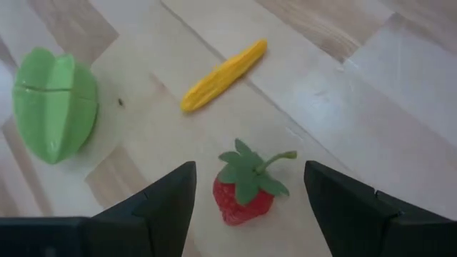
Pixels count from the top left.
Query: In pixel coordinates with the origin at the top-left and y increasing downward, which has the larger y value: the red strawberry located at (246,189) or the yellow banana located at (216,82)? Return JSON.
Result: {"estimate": "the red strawberry"}
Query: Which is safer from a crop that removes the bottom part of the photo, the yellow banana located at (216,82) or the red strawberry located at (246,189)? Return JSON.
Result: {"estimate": "the yellow banana"}
